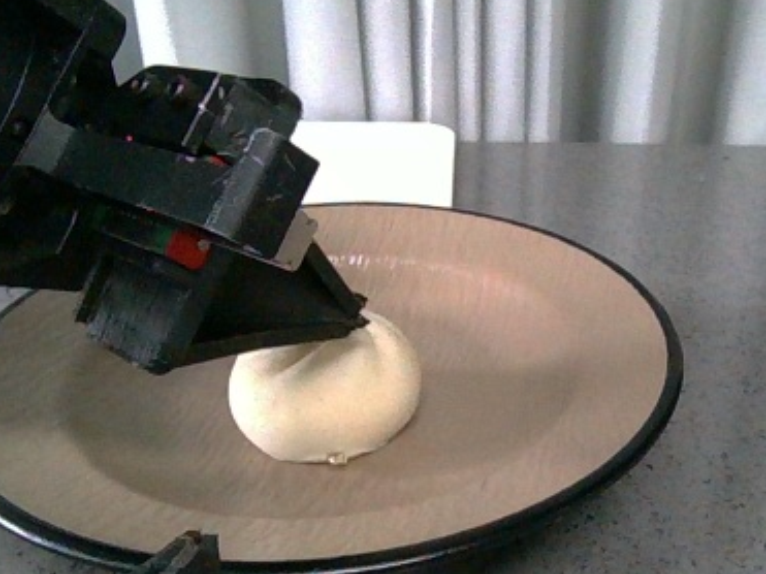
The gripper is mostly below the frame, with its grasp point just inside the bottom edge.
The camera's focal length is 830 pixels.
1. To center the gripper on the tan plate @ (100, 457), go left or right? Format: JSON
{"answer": "left"}
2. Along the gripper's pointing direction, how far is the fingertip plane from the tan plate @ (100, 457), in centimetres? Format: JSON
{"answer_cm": 12.0}
